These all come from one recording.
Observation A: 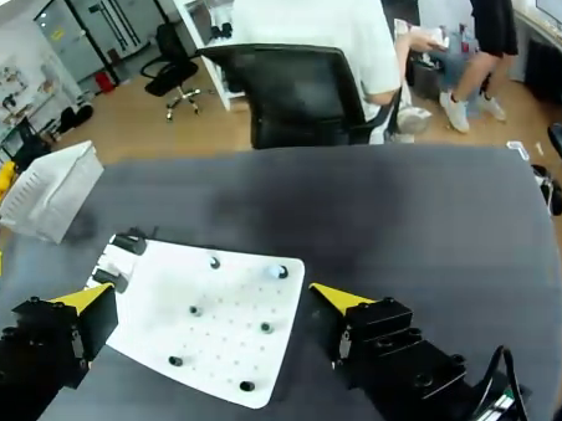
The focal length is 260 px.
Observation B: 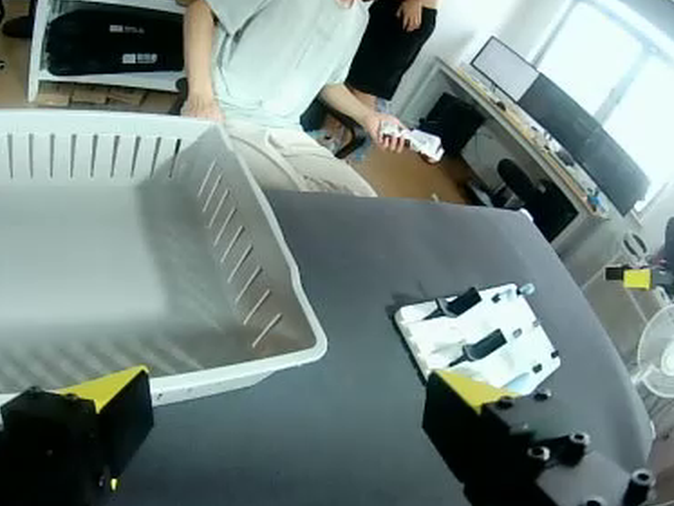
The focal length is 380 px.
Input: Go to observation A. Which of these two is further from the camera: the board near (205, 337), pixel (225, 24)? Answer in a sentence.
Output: Between pixel (225, 24) and the board near (205, 337), the one that lies farther from the camera is pixel (225, 24).
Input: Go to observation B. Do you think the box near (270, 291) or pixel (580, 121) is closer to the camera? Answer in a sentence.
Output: From the camera's viewpoint, the closer of the box near (270, 291) and pixel (580, 121) is the box near (270, 291).
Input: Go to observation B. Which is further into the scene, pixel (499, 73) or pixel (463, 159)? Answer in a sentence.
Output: When pixel (499, 73) and pixel (463, 159) are compared by camera distance, the farther is pixel (463, 159).
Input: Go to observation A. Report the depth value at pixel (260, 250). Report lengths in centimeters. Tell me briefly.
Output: Looking through the camera, pixel (260, 250) is about 30.4 cm away.
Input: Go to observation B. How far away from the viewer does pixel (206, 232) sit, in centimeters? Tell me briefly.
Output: Pixel (206, 232) sits 33.3 cm from the camera.
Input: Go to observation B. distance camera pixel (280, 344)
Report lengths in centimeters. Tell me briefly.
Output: Along the camera's viewing axis, pixel (280, 344) is 25.9 cm out.
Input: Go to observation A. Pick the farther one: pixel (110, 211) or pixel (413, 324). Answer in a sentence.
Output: Between pixel (110, 211) and pixel (413, 324), the greater distance from the camera belongs to pixel (110, 211).
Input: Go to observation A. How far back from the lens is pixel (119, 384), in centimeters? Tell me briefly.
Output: Pixel (119, 384) lies at roughly 21.3 cm from the camera.
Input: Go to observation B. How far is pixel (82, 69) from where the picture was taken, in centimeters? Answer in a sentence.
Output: Relative to the camera, pixel (82, 69) sits at a depth of 129.8 cm.
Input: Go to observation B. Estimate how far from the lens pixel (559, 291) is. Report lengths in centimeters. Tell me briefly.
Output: The distance from the camera to pixel (559, 291) is 70.3 cm.
